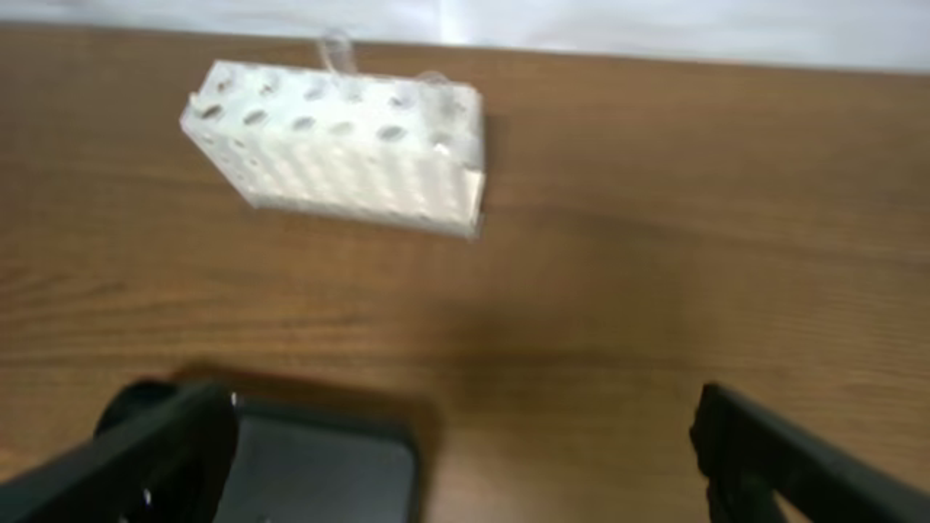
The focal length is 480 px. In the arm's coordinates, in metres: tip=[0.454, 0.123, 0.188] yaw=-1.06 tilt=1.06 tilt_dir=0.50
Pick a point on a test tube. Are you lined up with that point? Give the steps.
Test tube: at (337, 55)
Going straight down, the gripper lands at: (488, 467)
Gap right in the picture ≈ -0.138 m
Gap up in the picture ≈ 0.337 m
Picture right, in the arm's axes = (cos(yaw), sin(yaw)) = (cos(-1.06), sin(-1.06)) = (0.489, -0.872)
Picture up, in the arm's axes = (-sin(yaw), cos(yaw)) = (0.872, 0.489)
Move = gap right · picture right + gap up · picture up = -0.138 · (0.489, -0.872) + 0.337 · (0.872, 0.489) = (0.226, 0.285) m
Target = tip + move = (0.454, 0.123) + (0.226, 0.285) = (0.680, 0.408) m
Length of the move = √(0.226² + 0.285²) = 0.364 m
Lined up (within 0.02 m)? 0.364 ≥ 0.02, so no
